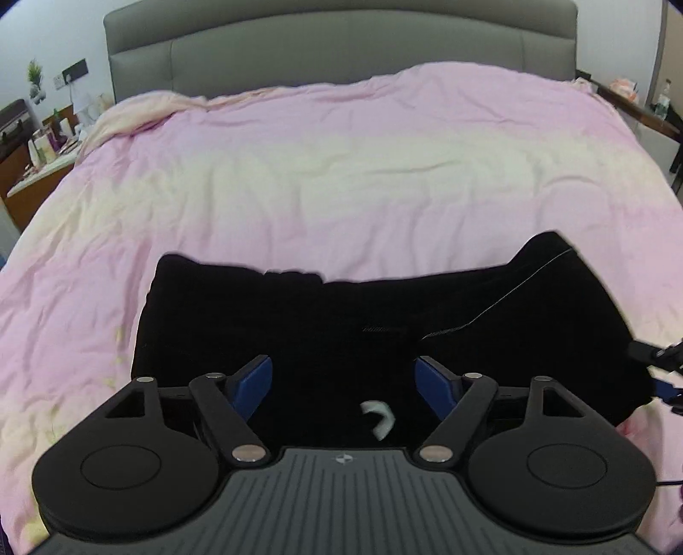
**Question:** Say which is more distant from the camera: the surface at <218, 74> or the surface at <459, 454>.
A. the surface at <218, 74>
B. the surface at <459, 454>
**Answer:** A

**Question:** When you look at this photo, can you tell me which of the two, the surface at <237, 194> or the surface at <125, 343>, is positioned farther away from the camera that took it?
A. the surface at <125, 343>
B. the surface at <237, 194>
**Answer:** B

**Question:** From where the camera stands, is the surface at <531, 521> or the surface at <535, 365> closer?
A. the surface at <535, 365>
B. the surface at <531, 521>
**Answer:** B

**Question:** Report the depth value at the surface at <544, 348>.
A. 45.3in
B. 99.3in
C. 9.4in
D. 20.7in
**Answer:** C

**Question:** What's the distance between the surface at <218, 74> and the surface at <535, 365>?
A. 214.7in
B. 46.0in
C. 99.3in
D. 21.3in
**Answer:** B

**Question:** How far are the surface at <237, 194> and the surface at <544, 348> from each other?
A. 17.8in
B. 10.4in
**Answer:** A

